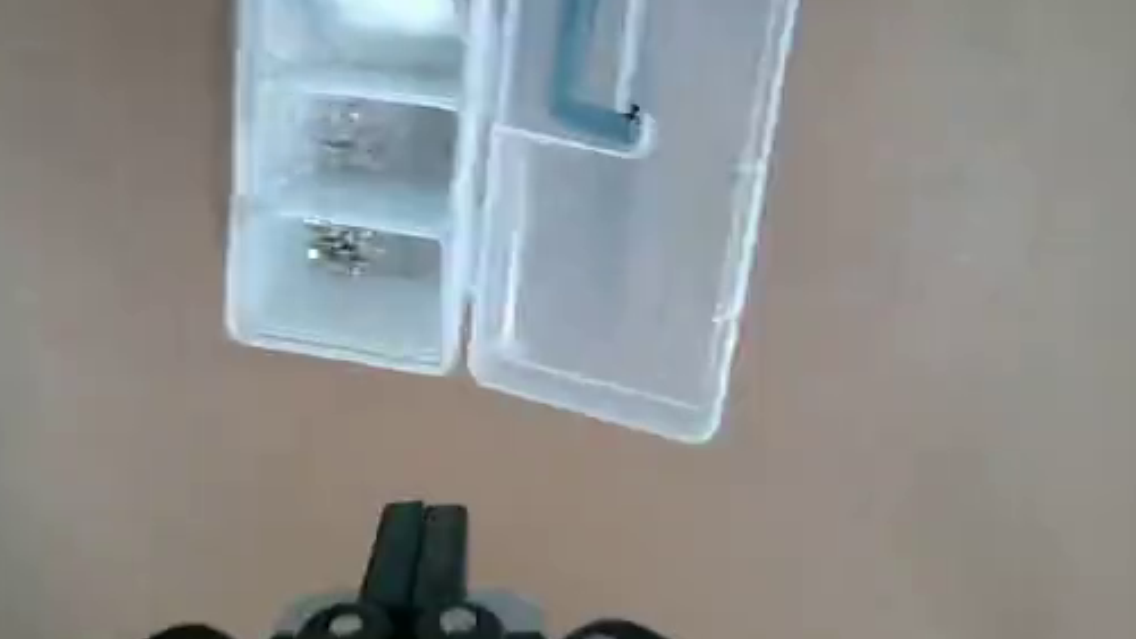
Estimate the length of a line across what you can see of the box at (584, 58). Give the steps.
Real size ≈ 22.0 cm
Endpoints: (236, 46), (782, 65)
Size in the image = sqrt((782 - 236)^2 + (65 - 46)^2) = 546 px
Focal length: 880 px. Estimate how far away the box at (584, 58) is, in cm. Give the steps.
Depth = focal length * real size / size in the image = 880 * 22.0 / 546 = 35.5 cm
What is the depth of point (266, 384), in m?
0.520
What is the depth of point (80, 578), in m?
0.583
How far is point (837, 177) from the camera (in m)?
0.432
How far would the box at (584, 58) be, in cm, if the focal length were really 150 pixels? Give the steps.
Depth = focal length * real size / size in the image = 150 * 22.0 / 546 = 6.0 cm
